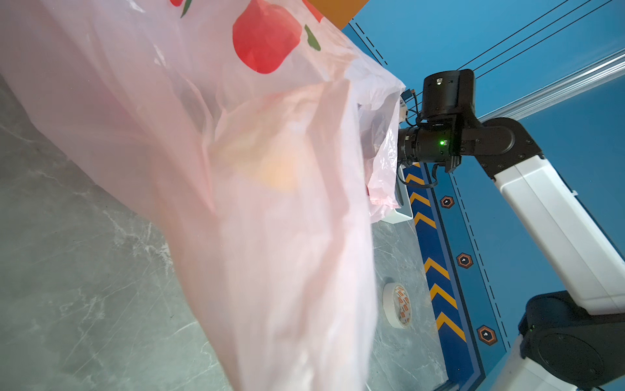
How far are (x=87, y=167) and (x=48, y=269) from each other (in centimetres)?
9.2

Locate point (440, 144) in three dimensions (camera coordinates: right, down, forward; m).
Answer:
(0.210, -0.068, 0.338)

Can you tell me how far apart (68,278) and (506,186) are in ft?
1.608

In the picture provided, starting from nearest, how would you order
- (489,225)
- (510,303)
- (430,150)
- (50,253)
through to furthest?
(50,253), (430,150), (510,303), (489,225)

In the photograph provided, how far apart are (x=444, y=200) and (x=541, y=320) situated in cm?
58.9

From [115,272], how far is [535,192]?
1.585 ft

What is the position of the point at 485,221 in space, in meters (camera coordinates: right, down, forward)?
(0.591, 0.090, 0.717)

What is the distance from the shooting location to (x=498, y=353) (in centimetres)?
61.0

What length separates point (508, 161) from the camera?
11.10 inches

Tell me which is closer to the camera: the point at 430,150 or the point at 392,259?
the point at 430,150

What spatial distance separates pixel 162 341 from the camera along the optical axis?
0.736ft

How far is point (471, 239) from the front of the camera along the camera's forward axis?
2.391ft

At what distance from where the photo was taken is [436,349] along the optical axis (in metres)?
0.630

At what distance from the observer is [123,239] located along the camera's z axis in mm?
227

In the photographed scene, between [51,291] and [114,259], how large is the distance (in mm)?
44

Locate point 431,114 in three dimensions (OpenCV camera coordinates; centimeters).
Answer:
(19.7, -11.3, 34.2)

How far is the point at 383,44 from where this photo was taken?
559mm

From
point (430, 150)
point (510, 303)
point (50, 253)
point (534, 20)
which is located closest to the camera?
point (50, 253)

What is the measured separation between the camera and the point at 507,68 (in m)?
0.614

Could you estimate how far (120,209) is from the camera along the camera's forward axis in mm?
233

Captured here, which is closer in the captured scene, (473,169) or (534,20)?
(534,20)

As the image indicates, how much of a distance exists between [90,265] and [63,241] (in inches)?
1.14

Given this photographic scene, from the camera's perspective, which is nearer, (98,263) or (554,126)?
(98,263)
